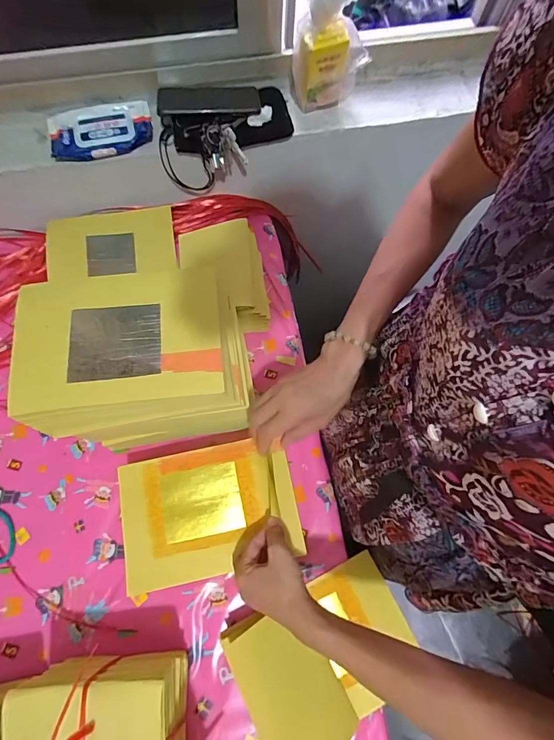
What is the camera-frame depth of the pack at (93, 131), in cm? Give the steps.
Opposite edges: (49, 140), (152, 123)
True size across the view ≈ 17.5 cm
Apparent size = sqrt((152 - 49)^2 + (140 - 123)^2) = 104 px
Focal length ≈ 390 px
Distance = focal length * true size / apparent size = 390 * 17.5 / 104 = 65.6 cm
